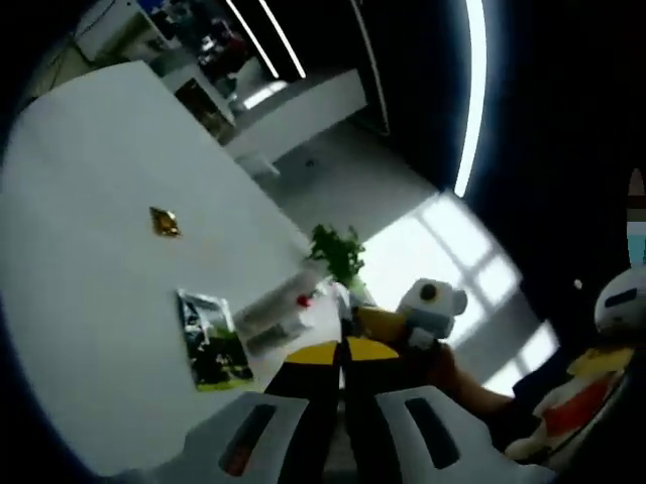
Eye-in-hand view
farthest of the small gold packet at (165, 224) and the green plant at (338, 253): green plant
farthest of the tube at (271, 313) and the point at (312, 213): point at (312, 213)
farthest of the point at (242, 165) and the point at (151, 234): point at (242, 165)
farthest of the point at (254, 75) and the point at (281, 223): point at (254, 75)
